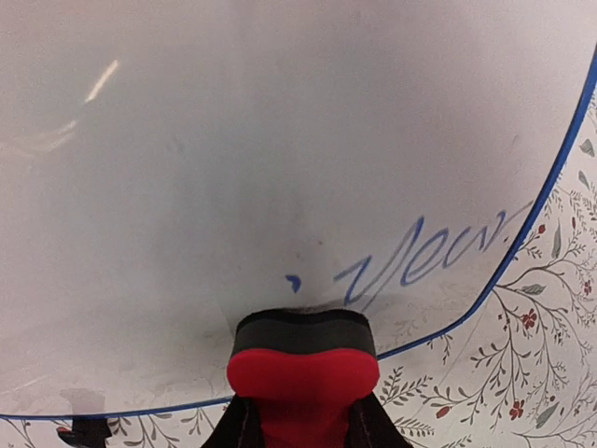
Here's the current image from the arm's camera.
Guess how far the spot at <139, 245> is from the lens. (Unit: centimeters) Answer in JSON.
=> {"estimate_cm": 5.9}
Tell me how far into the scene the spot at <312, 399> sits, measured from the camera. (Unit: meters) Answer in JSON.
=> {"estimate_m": 0.072}
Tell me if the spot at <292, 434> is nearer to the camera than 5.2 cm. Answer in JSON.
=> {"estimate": false}
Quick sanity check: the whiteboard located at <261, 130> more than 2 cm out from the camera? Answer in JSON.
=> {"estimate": true}
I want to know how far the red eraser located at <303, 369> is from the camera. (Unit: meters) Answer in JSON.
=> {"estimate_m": 0.069}
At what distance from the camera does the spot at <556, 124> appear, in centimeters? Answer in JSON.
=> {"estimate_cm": 6.5}
